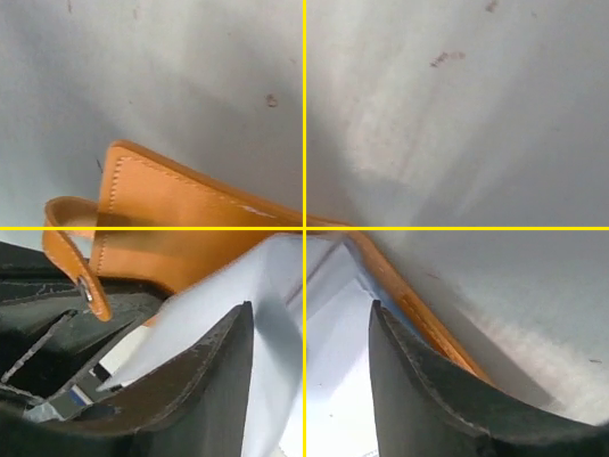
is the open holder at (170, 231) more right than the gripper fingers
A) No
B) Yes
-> A
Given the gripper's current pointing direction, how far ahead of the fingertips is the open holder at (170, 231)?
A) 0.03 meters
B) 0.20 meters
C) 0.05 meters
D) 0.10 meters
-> A
